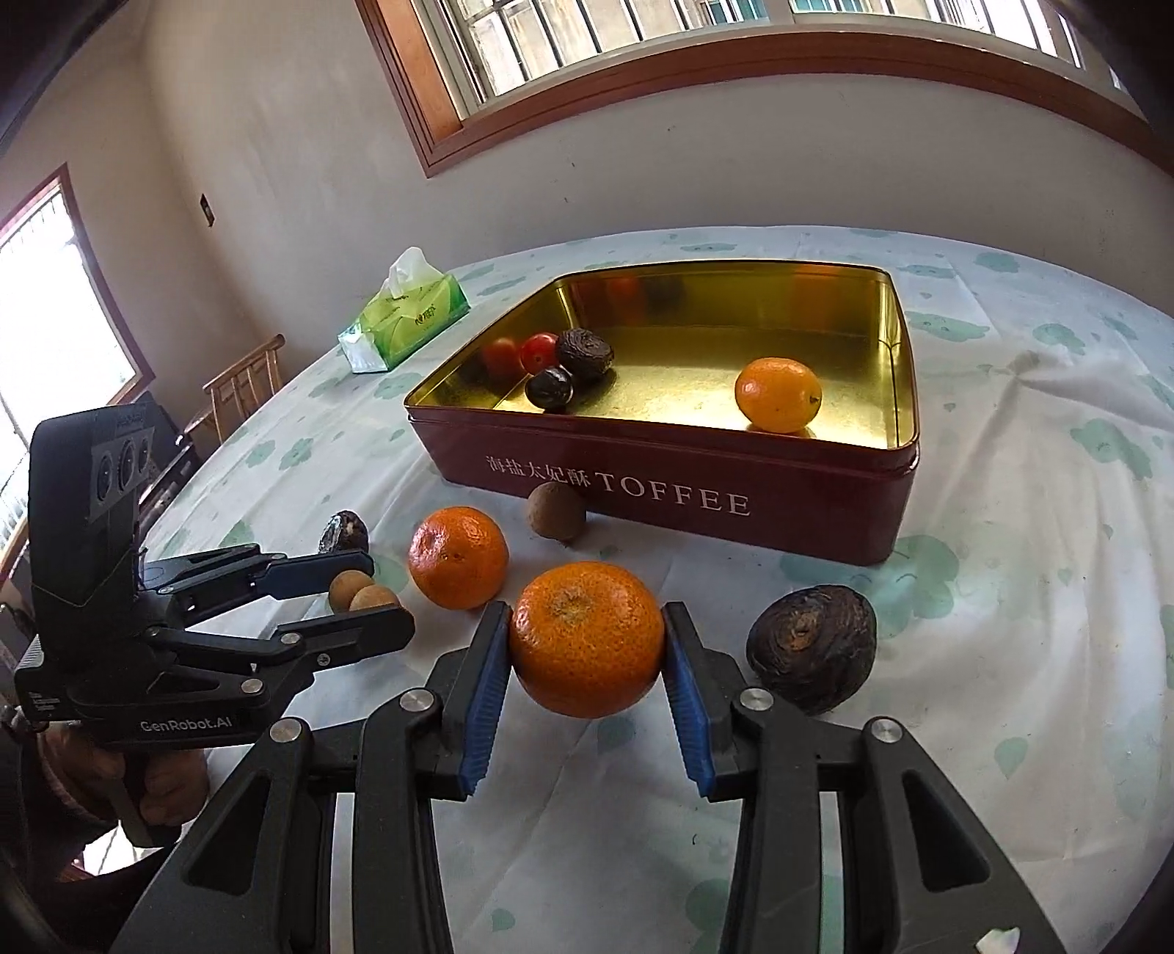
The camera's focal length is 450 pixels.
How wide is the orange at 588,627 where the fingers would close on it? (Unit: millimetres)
37 mm
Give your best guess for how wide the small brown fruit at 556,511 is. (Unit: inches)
1.0 in
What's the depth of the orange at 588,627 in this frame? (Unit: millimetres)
101 mm
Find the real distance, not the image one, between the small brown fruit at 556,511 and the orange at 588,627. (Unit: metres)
0.082 m
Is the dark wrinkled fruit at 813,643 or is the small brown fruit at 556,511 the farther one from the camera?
the small brown fruit
